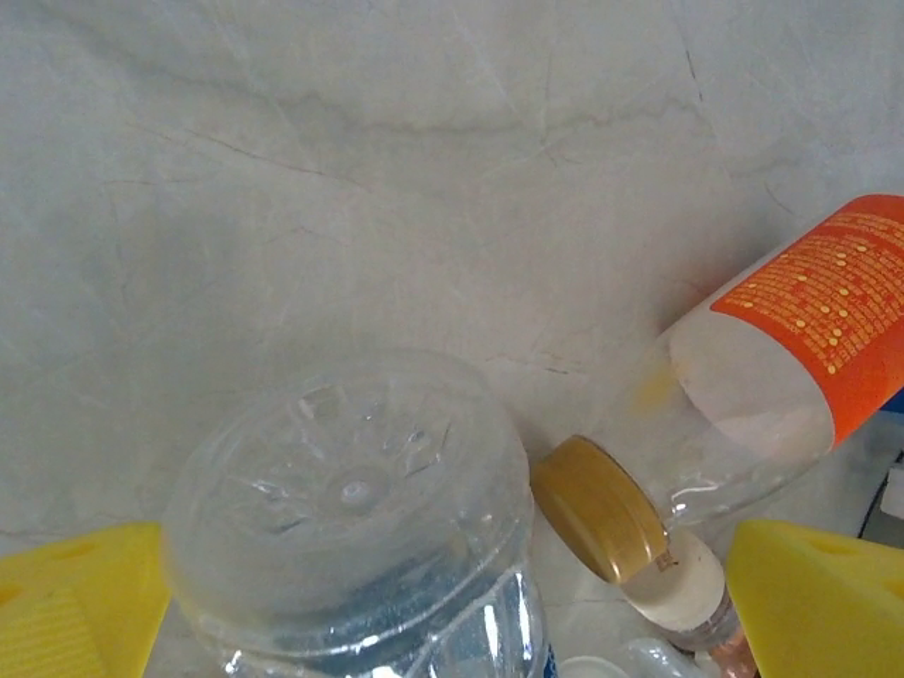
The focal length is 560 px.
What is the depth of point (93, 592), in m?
0.074
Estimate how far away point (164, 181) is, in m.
0.124
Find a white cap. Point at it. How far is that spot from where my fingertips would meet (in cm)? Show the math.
Where the fingertips would meet: at (448, 550), depth ≈ 9.3 cm
White cap: at (675, 592), depth ≈ 17.8 cm
Ahead = object depth − fingertip depth = 17.8 − 9.3 = 8.5 cm
Right of the fingertips ≈ 7.4 cm
Down from the fingertips ≈ 4.6 cm
Straight-line distance = √(ahead² + right² + down²) = √(8.5² + 7.4² + 4.6²) = 12.2 cm
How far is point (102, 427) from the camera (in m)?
0.124
